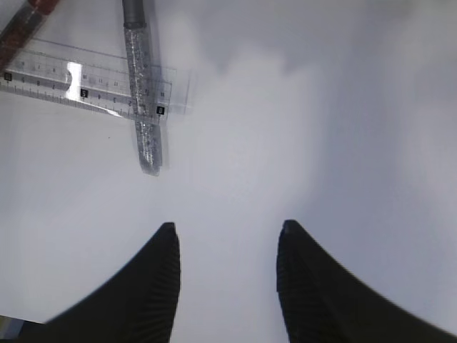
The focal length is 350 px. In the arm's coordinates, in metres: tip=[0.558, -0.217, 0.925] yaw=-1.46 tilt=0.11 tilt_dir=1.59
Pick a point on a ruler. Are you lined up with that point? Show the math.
Ruler: at (62, 74)
Where the gripper would land: (243, 119)
Gap right in the picture ≈ -0.121 m
Gap up in the picture ≈ 0.027 m
Picture right, in the arm's axes = (cos(yaw), sin(yaw)) = (cos(-1.46), sin(-1.46)) = (0.111, -0.994)
Picture up, in the arm's axes = (-sin(yaw), cos(yaw)) = (0.994, 0.111)
Move = gap right × picture right + gap up × picture up = -0.121 × (0.111, -0.994) + 0.027 × (0.994, 0.111) = (0.013, 0.123) m
Target = tip + move = (0.558, -0.217) + (0.013, 0.123) = (0.571, -0.094) m
Distance to move = √(0.013² + 0.123²) = 0.124 m
Lined up (within 0.02 m)? 0.124 ≥ 0.02, so no
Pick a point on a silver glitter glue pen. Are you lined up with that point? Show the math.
Silver glitter glue pen: at (136, 28)
Where the gripper would land: (243, 119)
Gap right in the picture ≈ -0.065 m
Gap up in the picture ≈ 0.057 m
Picture right, in the arm's axes = (cos(yaw), sin(yaw)) = (cos(-1.46), sin(-1.46)) = (0.111, -0.994)
Picture up, in the arm's axes = (-sin(yaw), cos(yaw)) = (0.994, 0.111)
Move = gap right × picture right + gap up × picture up = -0.065 × (0.111, -0.994) + 0.057 × (0.994, 0.111) = (0.049, 0.071) m
Target = tip + move = (0.558, -0.217) + (0.049, 0.071) = (0.607, -0.146) m
Distance to move = √(0.049² + 0.071²) = 0.086 m
Lined up (within 0.02 m)? 0.086 ≥ 0.02, so no
